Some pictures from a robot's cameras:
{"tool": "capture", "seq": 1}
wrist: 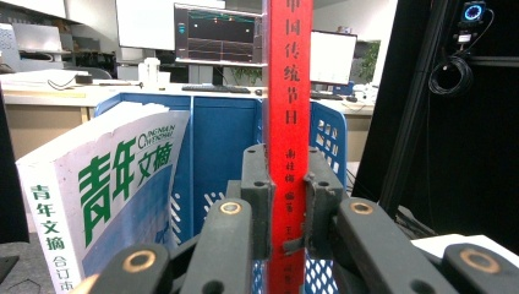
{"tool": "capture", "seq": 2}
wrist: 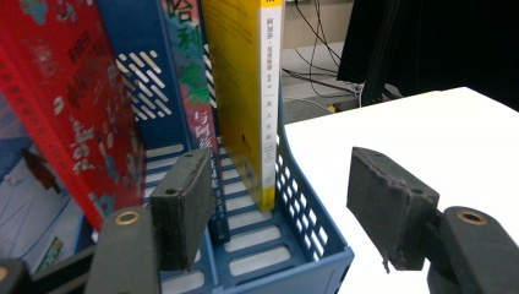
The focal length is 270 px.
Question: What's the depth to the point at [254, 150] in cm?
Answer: 25.1

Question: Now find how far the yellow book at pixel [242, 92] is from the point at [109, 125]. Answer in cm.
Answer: 11.8

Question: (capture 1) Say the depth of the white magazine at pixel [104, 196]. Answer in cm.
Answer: 20.2

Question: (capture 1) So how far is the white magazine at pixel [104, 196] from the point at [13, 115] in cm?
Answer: 145.7

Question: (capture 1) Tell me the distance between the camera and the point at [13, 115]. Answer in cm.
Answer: 122.3

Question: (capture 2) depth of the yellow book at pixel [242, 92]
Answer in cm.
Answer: 23.9

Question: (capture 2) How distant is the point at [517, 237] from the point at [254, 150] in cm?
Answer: 28.3

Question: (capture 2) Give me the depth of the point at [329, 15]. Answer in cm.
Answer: 155.7

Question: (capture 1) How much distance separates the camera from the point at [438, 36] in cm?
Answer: 119.1

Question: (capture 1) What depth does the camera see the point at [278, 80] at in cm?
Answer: 8.0

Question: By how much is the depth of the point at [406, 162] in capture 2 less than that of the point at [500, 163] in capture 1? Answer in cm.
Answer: 73.9

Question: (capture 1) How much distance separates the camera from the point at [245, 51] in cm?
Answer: 183.4

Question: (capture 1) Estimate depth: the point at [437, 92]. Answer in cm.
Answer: 122.8

